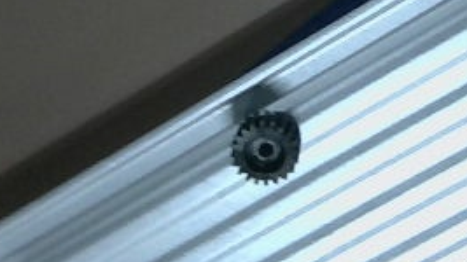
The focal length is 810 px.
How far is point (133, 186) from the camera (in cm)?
26.5
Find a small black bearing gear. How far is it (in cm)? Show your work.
Location: (264, 145)
Edges: (259, 179), (272, 113)
Span in the image = sqrt((272 - 259)^2 + (179 - 113)^2) = 67 px
Actual span: about 2.1 cm
Depth = focal length * actual span / span in the image = 810 * 2.1 / 67 = 25.4 cm
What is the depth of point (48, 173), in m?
0.267
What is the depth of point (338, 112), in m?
0.259
